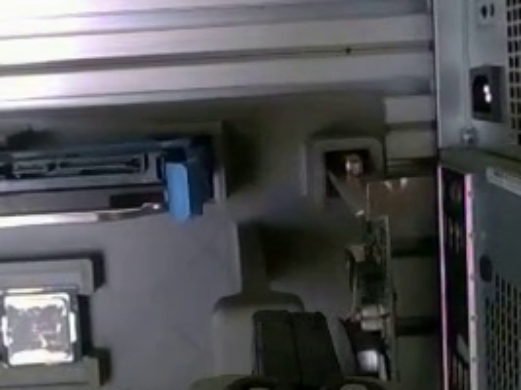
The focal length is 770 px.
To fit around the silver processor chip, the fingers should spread 36 mm.
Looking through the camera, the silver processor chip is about 361 mm away.
